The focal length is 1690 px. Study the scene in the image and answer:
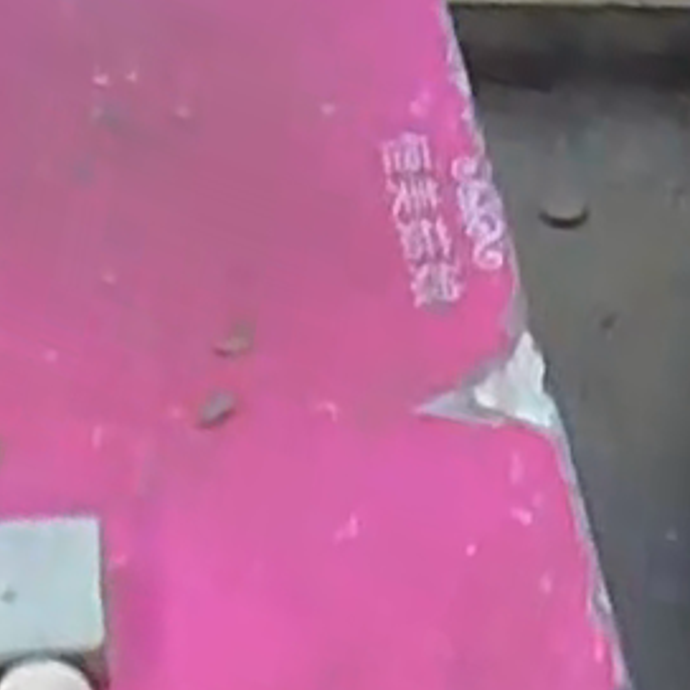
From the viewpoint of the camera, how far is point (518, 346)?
0.409 m

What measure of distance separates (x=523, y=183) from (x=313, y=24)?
0.868m

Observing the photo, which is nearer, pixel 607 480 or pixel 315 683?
pixel 315 683

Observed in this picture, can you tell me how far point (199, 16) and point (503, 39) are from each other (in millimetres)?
912

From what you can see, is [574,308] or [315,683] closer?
[315,683]

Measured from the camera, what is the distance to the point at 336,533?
14.76 inches

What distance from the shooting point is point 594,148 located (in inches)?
53.68

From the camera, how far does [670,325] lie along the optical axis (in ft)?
4.182

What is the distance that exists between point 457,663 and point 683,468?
85.2cm

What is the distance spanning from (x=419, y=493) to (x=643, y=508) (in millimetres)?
792

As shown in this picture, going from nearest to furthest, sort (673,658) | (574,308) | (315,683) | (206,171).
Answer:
(315,683) → (206,171) → (673,658) → (574,308)

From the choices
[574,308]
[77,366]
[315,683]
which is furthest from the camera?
[574,308]

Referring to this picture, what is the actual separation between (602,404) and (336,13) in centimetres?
76.7

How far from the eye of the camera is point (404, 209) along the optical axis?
43.8 centimetres

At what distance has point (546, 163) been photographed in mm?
1346

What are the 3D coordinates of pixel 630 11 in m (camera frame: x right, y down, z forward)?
(0.233, -0.272, 1.362)

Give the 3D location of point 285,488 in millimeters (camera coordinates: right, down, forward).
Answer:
(-13, 32, 382)

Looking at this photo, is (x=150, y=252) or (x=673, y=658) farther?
(x=673, y=658)

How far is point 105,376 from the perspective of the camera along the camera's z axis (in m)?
0.400

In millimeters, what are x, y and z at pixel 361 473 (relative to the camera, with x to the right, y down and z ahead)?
(4, 29, 383)

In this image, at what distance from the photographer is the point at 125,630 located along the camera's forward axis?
362mm

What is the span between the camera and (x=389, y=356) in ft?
1.340

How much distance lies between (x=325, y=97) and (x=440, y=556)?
0.479ft
